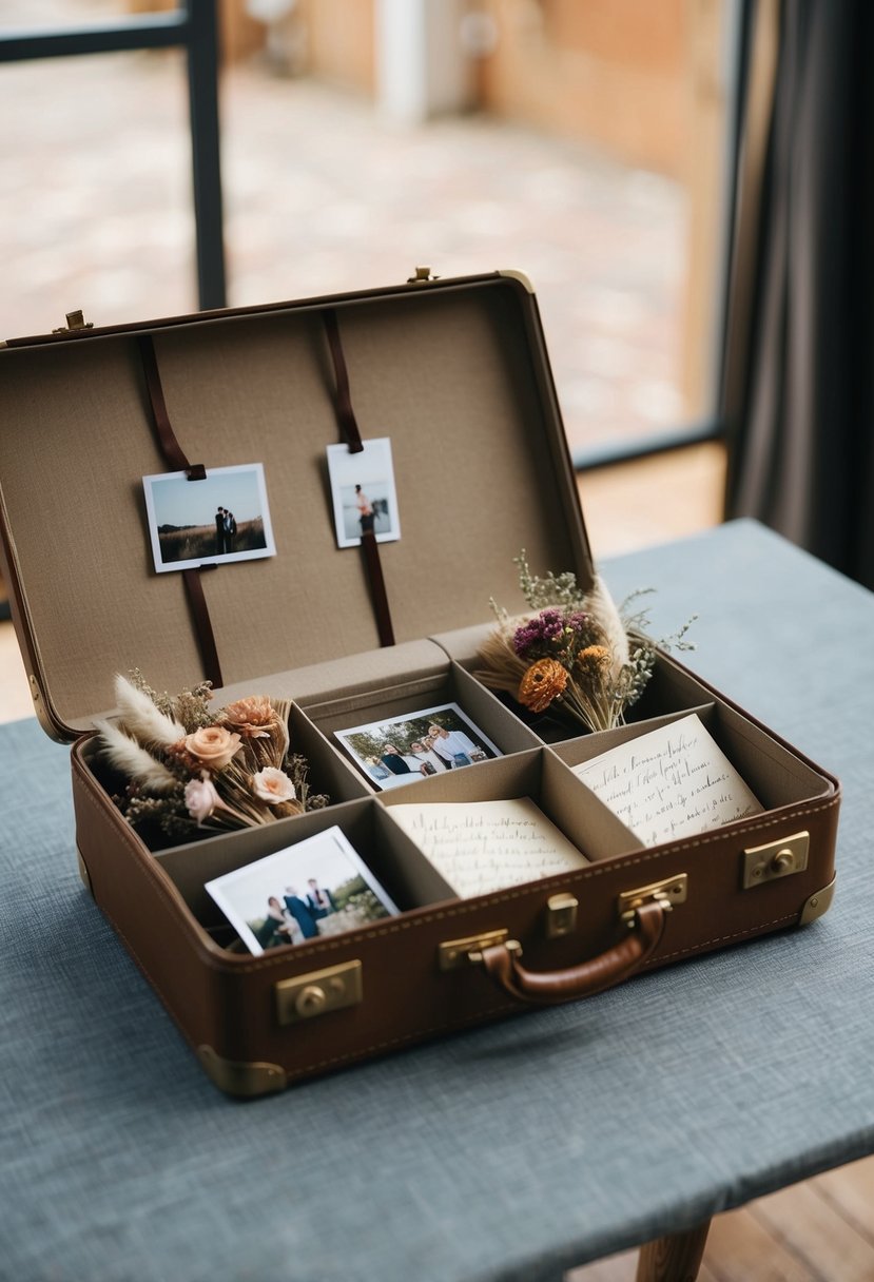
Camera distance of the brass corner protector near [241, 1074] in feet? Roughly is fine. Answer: around 4 feet
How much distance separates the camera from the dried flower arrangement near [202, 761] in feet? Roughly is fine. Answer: around 4 feet
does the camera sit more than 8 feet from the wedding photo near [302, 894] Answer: no
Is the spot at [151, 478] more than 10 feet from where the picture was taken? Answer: no
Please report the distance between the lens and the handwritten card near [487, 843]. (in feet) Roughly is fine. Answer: around 4 feet
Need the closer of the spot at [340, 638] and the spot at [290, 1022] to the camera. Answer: the spot at [290, 1022]
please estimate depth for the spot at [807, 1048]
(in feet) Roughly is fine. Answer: around 4 feet
